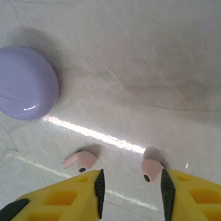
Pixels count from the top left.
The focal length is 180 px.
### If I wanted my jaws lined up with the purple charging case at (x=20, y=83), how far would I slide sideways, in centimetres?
6.8 centimetres to the left

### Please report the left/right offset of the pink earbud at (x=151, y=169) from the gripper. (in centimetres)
1.3 centimetres to the right

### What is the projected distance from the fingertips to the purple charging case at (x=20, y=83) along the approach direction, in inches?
1.4 inches

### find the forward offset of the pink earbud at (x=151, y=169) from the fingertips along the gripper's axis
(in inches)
1.0 inches

